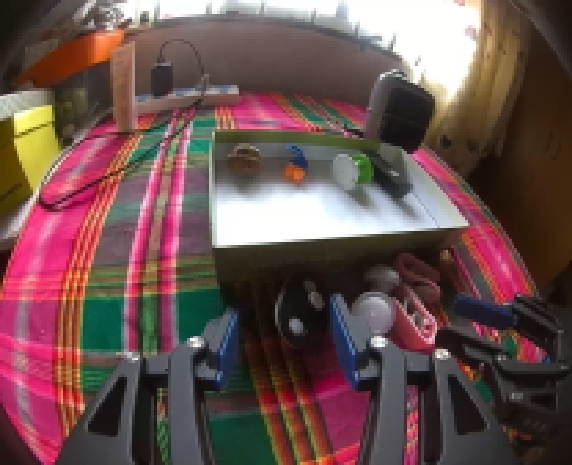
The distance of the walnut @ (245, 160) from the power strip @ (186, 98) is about 0.268 meters.
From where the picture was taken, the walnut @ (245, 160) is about 0.182 meters away.
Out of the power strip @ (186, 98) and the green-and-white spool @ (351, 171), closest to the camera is the green-and-white spool.
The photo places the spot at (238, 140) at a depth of 0.201 meters.
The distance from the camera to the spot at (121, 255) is 0.129 meters.
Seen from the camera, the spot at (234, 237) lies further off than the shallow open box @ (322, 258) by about 0.021 meters.
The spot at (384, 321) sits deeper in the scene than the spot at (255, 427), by 0.029 meters.
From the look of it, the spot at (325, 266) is 0.144 meters from the camera.
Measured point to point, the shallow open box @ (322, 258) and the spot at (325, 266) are 0.013 meters apart.
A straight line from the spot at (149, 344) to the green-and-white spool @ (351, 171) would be 0.215 meters long.
